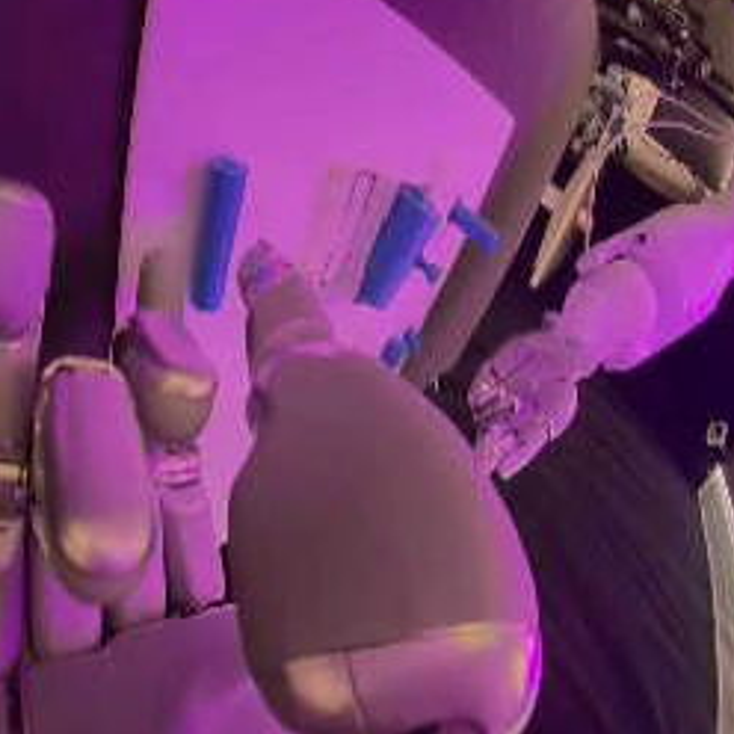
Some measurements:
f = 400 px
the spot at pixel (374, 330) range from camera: 37 centimeters
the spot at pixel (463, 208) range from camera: 34 centimeters
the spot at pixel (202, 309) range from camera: 15 centimeters
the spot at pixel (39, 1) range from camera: 6 centimeters
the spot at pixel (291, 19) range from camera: 12 centimeters
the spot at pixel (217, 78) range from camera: 11 centimeters
